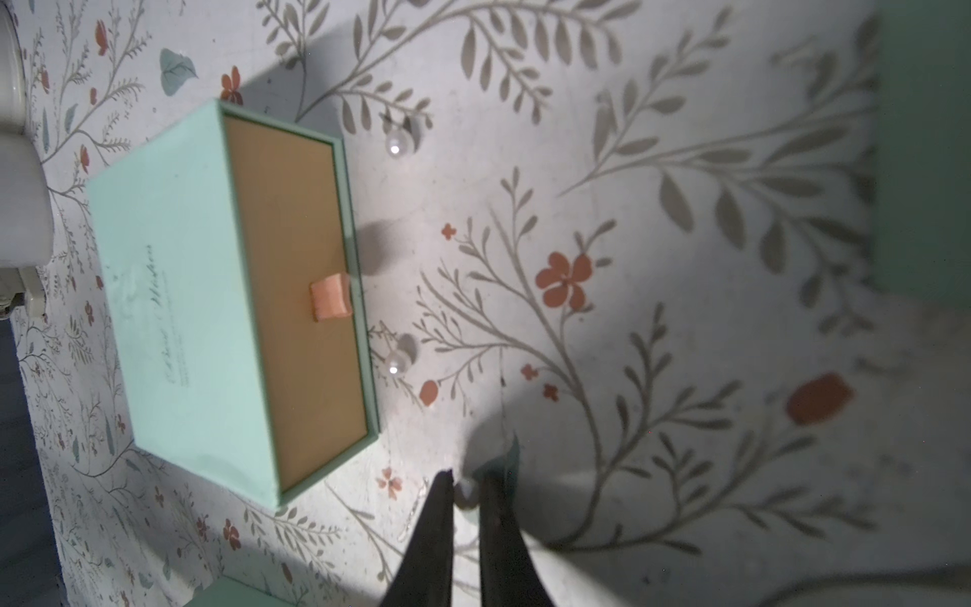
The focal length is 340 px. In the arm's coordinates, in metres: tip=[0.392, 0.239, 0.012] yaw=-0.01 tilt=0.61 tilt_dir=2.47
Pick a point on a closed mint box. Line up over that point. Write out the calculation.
Closed mint box: at (173, 294)
Going straight down, the gripper lands at: (477, 486)
Offset right in the image ≈ -0.078 m
Offset up in the image ≈ 0.050 m
Image right, in the arm's axes = (cos(yaw), sin(yaw)) = (cos(-0.01), sin(-0.01)) = (1.000, -0.010)
Image up, in the arm's axes = (-sin(yaw), cos(yaw)) = (0.010, 1.000)
Move = offset right × image right + offset up × image up = -0.078 × (1.000, -0.010) + 0.050 × (0.010, 1.000) = (-0.077, 0.051) m
Target = tip + move = (0.392, 0.239) + (-0.077, 0.051) = (0.315, 0.290) m
Length of the move = √((-0.077)² + 0.051²) = 0.092 m
Lined up to begin with (within 0.02 m)? 0.092 ≥ 0.02, so no
